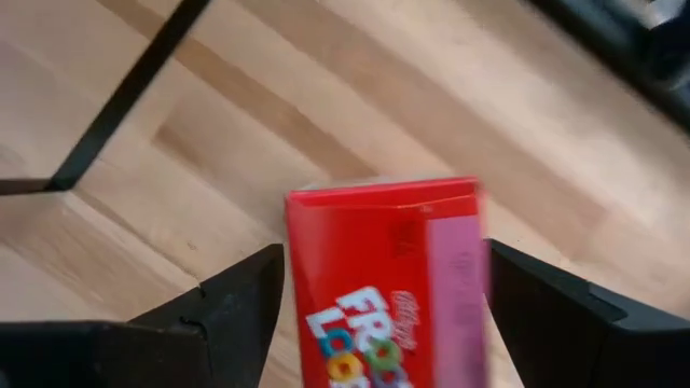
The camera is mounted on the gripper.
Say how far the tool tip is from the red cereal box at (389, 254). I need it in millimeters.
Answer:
About 36 millimeters.
